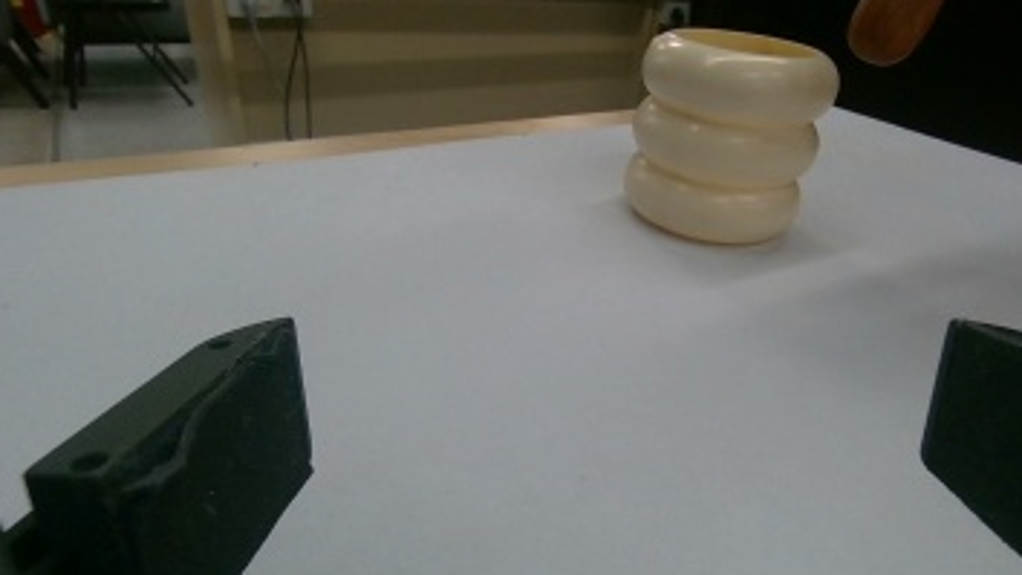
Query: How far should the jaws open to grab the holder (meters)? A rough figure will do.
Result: 0.10
